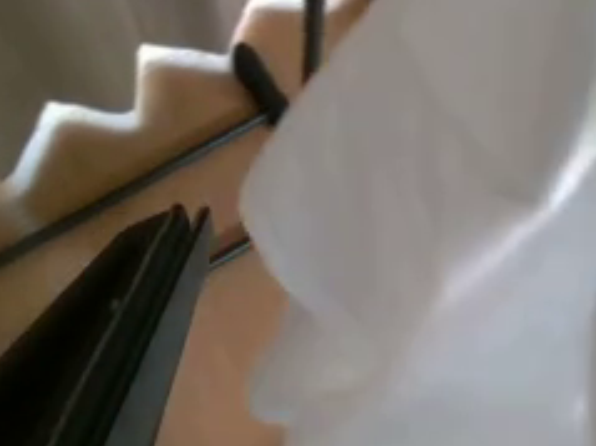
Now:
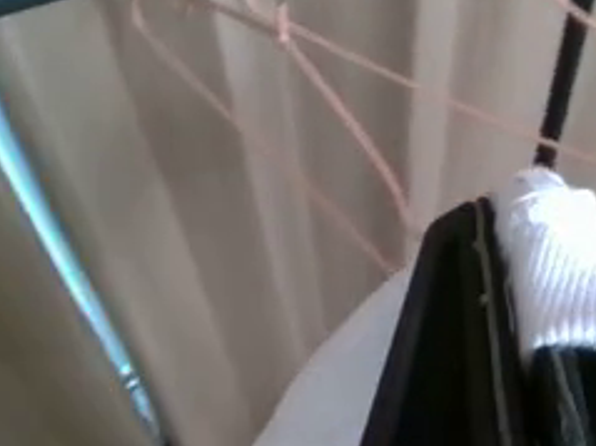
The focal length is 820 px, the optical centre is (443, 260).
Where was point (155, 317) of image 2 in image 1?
out of view
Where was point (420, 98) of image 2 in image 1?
out of view
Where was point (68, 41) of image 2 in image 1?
out of view
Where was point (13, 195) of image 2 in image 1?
out of view
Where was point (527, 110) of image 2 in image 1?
out of view
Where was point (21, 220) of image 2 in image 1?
out of view
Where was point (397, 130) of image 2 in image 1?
out of view
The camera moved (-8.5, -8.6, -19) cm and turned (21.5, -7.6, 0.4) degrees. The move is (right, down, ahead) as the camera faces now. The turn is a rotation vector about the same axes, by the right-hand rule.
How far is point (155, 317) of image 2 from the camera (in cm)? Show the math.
In image 1: out of view, so can't triangulate
Depth ~ 92.1 cm
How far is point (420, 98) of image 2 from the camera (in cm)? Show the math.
In image 1: out of view, so can't triangulate
Depth ~ 90.7 cm
